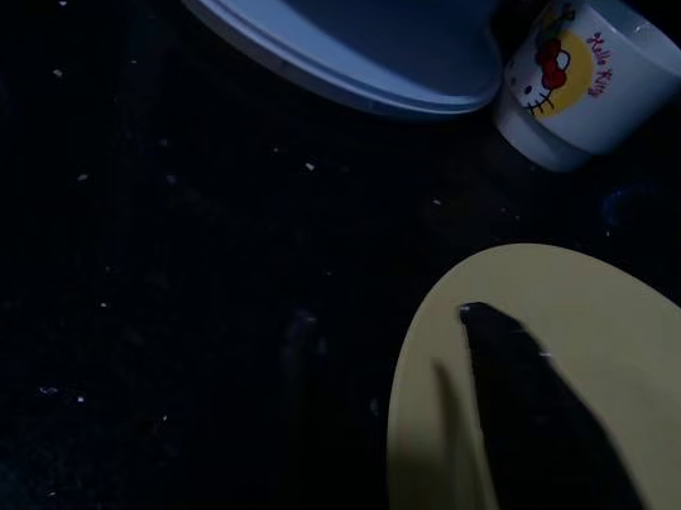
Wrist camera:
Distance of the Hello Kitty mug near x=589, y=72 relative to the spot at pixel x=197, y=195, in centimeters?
~20.4 cm.
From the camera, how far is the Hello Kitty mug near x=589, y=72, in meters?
~0.257 m.
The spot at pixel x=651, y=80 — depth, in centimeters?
~25.1 cm.
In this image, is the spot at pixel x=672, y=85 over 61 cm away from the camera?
No.
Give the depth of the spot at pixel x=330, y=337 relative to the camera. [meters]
~0.174 m.
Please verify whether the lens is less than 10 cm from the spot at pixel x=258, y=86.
No.
